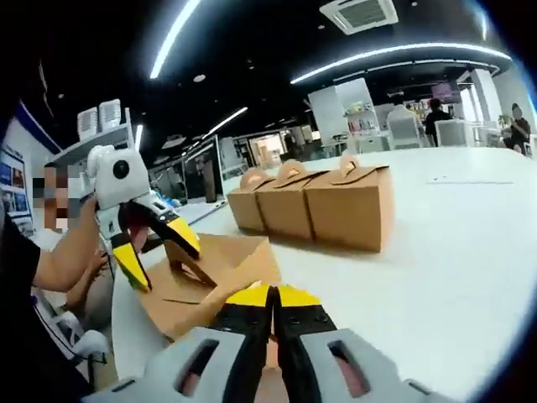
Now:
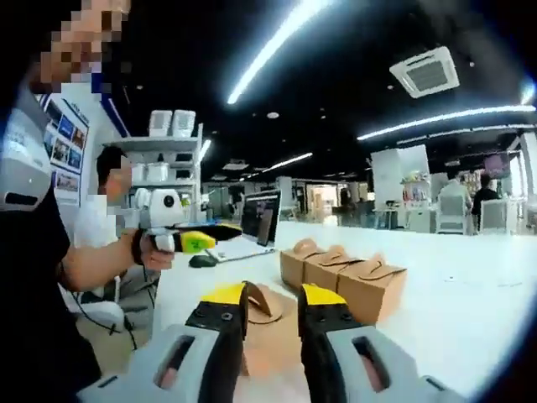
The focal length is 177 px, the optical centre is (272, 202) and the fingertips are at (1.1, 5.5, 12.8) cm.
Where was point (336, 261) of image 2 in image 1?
[293, 179]
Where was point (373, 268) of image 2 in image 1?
[347, 171]
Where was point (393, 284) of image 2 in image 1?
[384, 180]
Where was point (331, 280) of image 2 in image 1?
[295, 198]
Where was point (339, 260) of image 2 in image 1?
[297, 177]
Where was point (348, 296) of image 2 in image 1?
[327, 215]
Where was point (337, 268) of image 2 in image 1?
[299, 185]
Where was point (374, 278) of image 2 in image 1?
[354, 180]
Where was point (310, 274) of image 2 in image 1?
[266, 205]
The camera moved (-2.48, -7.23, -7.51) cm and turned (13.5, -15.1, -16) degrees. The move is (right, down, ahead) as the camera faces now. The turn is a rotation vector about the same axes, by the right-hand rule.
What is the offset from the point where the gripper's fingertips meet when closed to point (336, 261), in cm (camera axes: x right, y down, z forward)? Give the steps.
Match in image 1: (293, 179)
Lens distortion: too large to triangulate
Estimated depth ≈ 32.1 cm
Right of the camera ≈ 12.5 cm
Down from the camera ≈ 11.6 cm
Offset = (right, down, depth) − fingertips = (12.5, 11.6, 32.1) − (1.1, 5.5, 12.8) = (11.4, 6.1, 19.3) cm
If I closed now, would that point be between the fingertips? no
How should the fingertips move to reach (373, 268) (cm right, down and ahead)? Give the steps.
Match in image 1: (347, 171)
Lens distortion: too large to triangulate
Estimated depth ≈ 25.4 cm
Right of the camera ≈ 17.4 cm
Down from the camera ≈ 11.3 cm
Offset = (right, down, depth) − fingertips = (17.4, 11.3, 25.4) − (1.1, 5.5, 12.8) = (16.3, 5.8, 12.6) cm
If I closed now, would that point be between the fingertips? no
